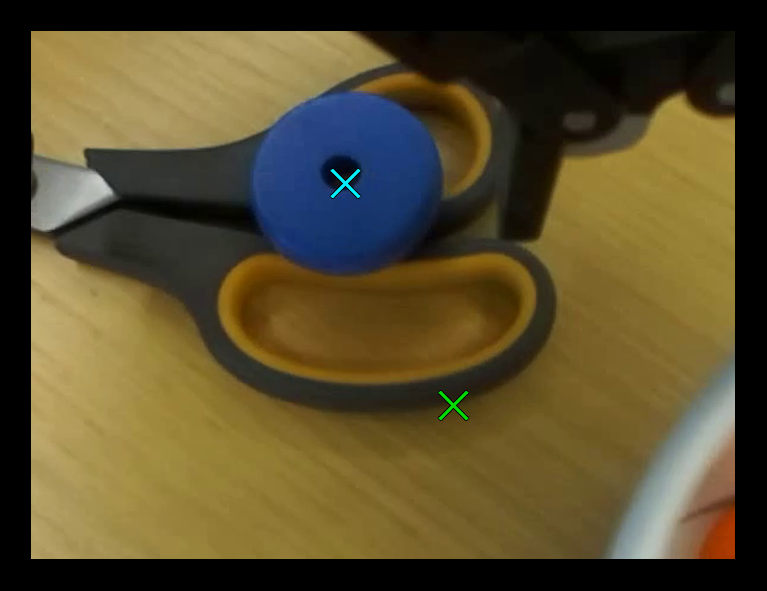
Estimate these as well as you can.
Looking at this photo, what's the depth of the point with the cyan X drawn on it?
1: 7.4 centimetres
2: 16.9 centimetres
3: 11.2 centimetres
2

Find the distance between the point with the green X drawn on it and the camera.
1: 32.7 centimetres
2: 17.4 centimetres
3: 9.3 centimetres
2

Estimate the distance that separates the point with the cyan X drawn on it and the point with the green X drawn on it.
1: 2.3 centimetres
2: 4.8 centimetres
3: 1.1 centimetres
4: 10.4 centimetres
2

